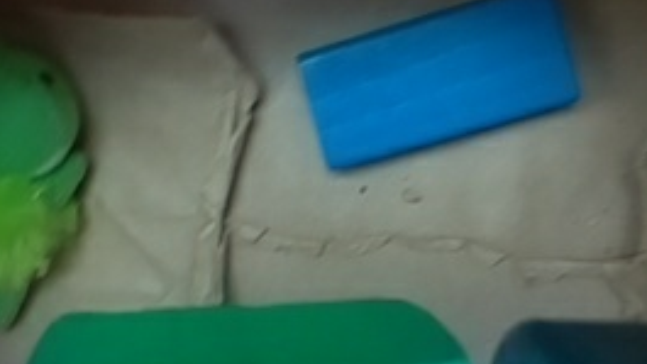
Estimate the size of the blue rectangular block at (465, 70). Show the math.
Real span ≈ 6.2 cm
Edges: (313, 114), (569, 40)
Span in the image = √((569 − 313)² + (114 − 40)²) = 266 px
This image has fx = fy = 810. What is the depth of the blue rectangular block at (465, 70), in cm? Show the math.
Distance from the camera = focal length × real span / span in the image = 810 × 6.2 / 266 = 18.9 cm
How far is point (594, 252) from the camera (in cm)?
19.9
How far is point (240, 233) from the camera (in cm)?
21.8
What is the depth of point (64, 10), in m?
0.229
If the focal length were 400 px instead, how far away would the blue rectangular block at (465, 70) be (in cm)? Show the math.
Distance from the camera = focal length × real span / span in the image = 400 × 6.2 / 266 = 9.3 cm
